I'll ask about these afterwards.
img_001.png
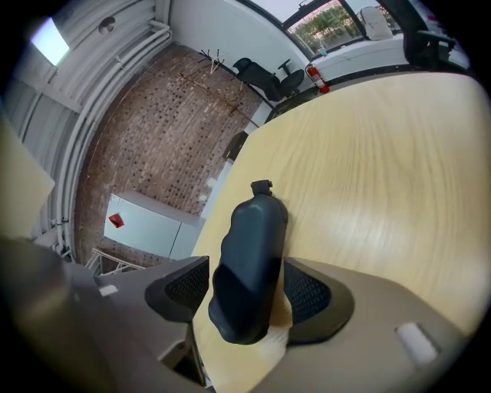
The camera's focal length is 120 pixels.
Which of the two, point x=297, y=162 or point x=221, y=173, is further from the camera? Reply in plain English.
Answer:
Point x=221, y=173 sits farther back.
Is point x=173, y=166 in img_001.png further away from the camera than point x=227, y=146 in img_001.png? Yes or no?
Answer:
No.
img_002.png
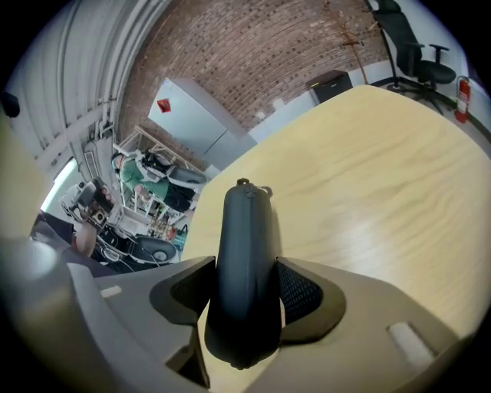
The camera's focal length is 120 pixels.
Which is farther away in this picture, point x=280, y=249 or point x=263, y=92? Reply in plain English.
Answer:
Point x=263, y=92 is the more distant one.
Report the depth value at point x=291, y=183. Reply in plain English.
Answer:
16 centimeters.
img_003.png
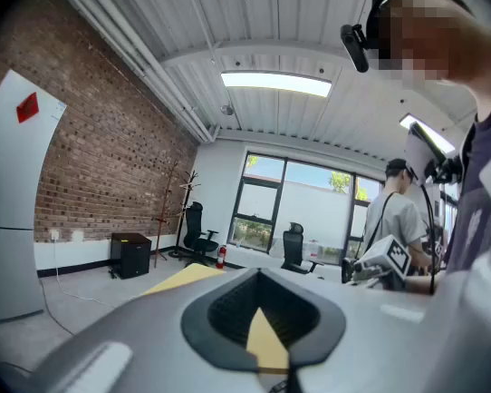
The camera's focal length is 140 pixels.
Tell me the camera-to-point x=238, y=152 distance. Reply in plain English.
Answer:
About 287 centimeters from the camera.
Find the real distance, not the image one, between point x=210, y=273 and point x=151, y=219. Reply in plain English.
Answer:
I get 198 centimeters.
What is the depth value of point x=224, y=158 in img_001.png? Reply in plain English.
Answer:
I'd estimate 174 centimeters.
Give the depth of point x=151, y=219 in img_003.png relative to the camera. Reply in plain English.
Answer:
Around 213 centimeters.
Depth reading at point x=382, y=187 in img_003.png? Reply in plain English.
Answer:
Estimated at 236 centimeters.
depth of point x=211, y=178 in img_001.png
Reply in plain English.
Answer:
The depth is 183 centimeters.
